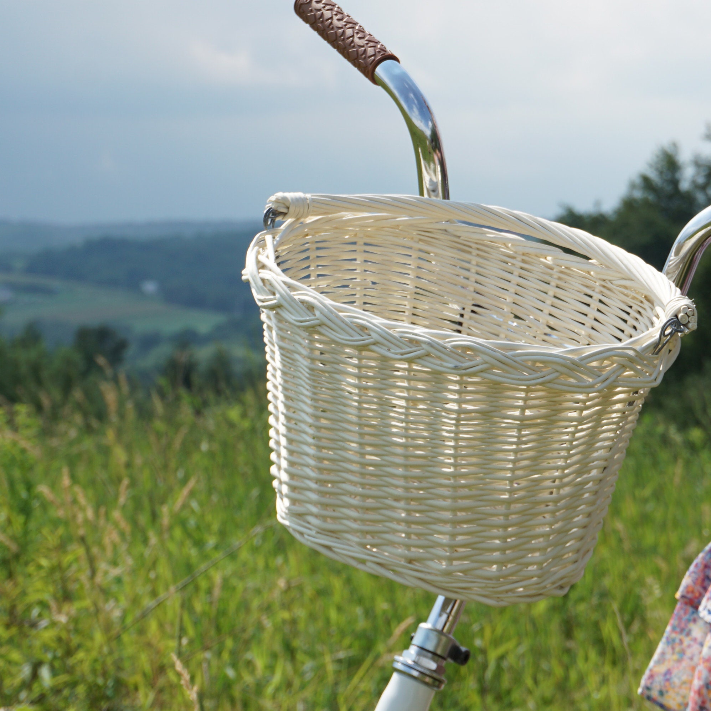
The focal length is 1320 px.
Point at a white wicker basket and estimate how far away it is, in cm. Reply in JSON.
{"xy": [453, 385], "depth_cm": 78.9}
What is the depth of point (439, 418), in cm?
79.6
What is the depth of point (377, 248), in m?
1.060
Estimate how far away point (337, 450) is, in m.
0.828
